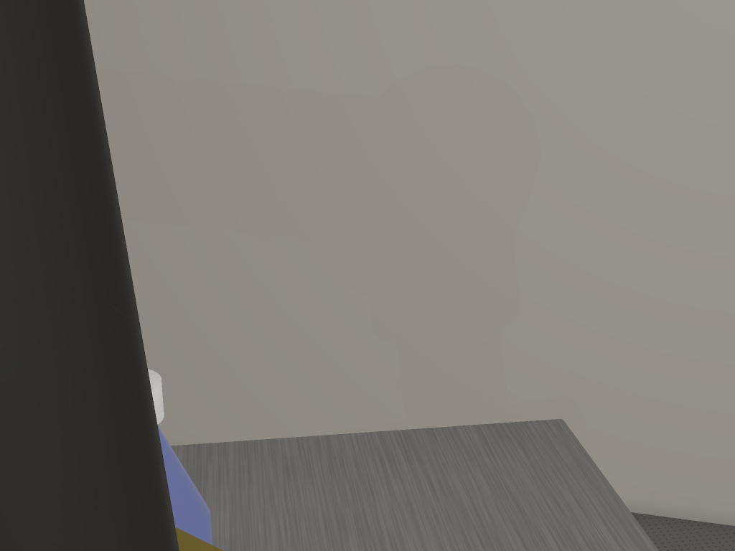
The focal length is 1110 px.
- Give me the range from the camera to the point at x=631, y=360. A rough figure will do.
- Close to 2.4 metres.
- In this image, which is closer: the point at x=733, y=21 or the point at x=554, y=406?
- The point at x=733, y=21 is the nearer one.
- Between the point at x=311, y=156 and the point at x=94, y=84, which is at greater depth?
- The point at x=311, y=156 is the farther one.
- The point at x=166, y=452 and the point at x=700, y=29: which is further from the camera?
- The point at x=700, y=29 is farther.
- Report the point-to-point distance between the point at x=700, y=29 and the point at x=311, y=156. A rough figure will do.
- About 0.9 metres, straight-line.
- For the log: distance between the point at x=94, y=84 and the point at x=554, y=406? A rough figure will do.
- ~2.3 metres
- The point at x=166, y=452 to the point at x=631, y=360, how far? A rough figure will do.
- Best guess: 2.1 metres.
